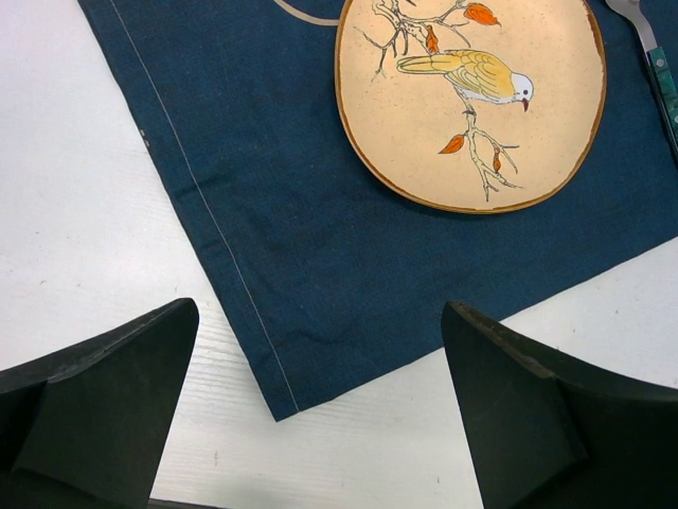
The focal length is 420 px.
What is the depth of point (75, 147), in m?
0.282
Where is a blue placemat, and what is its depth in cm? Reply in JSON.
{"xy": [333, 273], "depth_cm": 29.7}
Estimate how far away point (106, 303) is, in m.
0.284
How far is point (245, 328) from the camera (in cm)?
28.8
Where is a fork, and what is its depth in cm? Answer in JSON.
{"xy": [648, 39], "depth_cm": 31.8}
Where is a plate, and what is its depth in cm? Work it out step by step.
Location: (469, 101)
Opposite edges: (339, 106), (602, 106)
Span in pixels = 602 − 339 = 263 px
Real span ≈ 18.9 cm
Depth = focal length × real span / span in pixels = 420 × 18.9 / 263 = 30.2 cm
